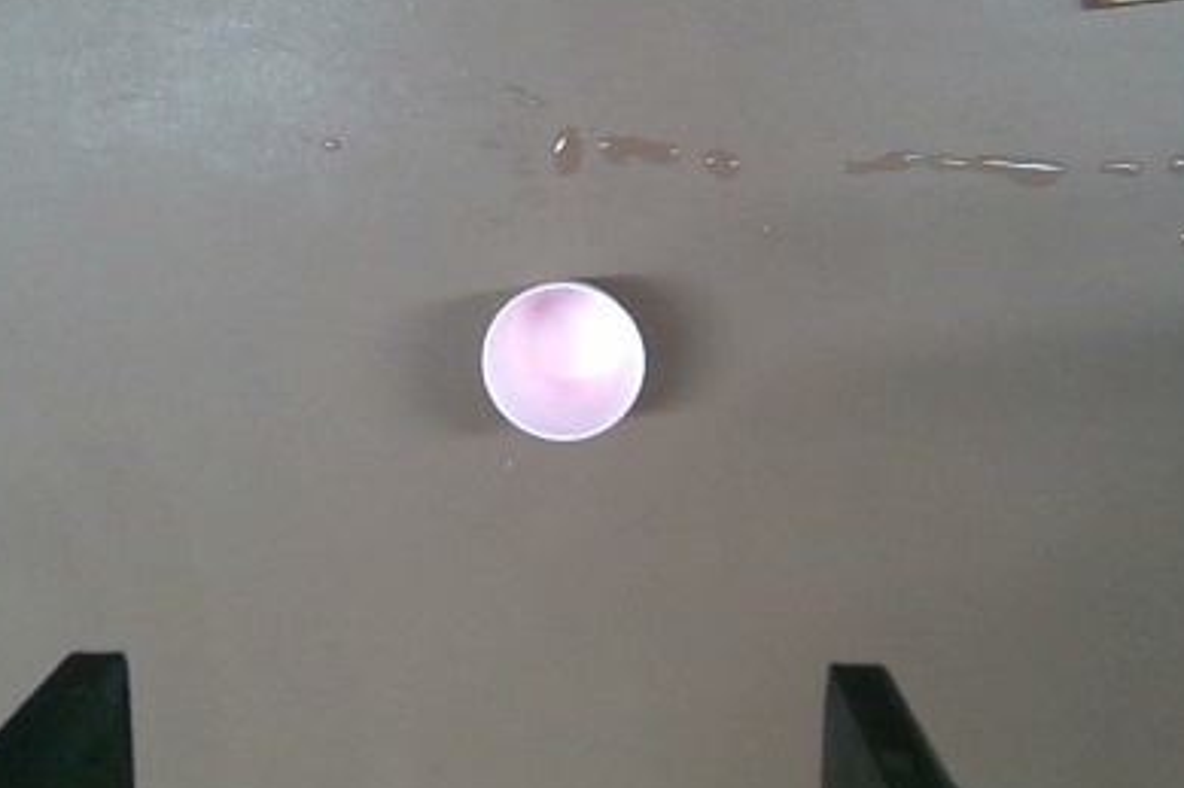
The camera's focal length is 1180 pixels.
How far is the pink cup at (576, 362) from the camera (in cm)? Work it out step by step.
True size ≈ 8.4 cm
Edges: (482, 362), (643, 362)
Size in pixels = 643 - 482 = 161 px
Depth = focal length × true size / size in pixels = 1180 × 8.4 / 161 = 61.6 cm
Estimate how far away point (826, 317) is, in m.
0.64
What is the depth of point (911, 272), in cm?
63.6
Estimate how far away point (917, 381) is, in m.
0.64
